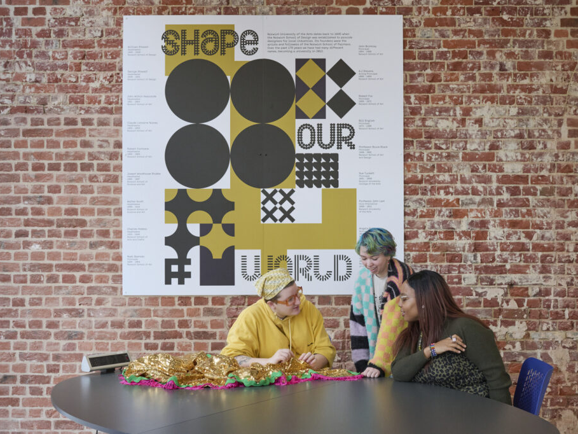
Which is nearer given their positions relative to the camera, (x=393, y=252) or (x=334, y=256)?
(x=393, y=252)

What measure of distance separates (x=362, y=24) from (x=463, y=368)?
109 inches

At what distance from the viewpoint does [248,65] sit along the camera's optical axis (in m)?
4.42

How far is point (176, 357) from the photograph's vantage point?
10.1 feet

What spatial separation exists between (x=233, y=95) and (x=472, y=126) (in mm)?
1849

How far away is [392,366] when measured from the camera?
2.90 metres

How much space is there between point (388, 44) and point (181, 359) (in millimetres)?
2805

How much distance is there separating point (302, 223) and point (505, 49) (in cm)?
206

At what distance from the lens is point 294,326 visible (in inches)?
133

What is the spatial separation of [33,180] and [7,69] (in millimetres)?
887

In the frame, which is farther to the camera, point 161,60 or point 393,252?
point 161,60

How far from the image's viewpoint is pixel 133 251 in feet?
14.4

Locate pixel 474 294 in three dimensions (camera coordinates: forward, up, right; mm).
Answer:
(4370, -594, 1411)

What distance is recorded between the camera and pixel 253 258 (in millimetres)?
4357

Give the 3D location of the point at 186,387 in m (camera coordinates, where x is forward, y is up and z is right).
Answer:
(2.81, -0.83, -0.50)

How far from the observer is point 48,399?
439 centimetres

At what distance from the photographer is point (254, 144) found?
4404 mm

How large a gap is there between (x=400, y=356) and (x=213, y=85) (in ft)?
8.42

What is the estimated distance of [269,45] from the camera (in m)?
4.41

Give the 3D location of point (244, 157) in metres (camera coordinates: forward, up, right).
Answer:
(4.40, 0.46, -0.34)
